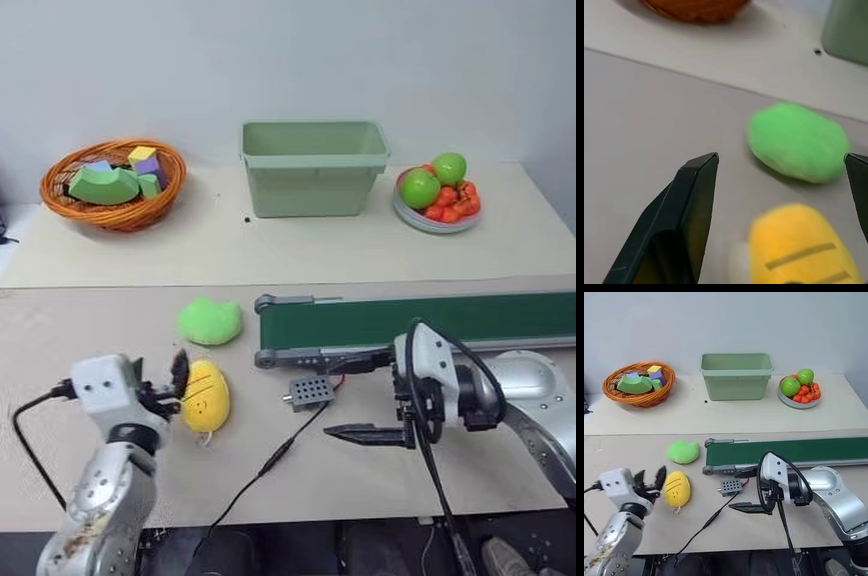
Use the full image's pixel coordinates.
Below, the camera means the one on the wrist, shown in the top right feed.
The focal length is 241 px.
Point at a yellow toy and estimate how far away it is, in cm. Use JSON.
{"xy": [800, 254], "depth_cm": 14.4}
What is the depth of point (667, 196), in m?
0.07
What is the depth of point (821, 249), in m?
0.15
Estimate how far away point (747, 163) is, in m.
0.23
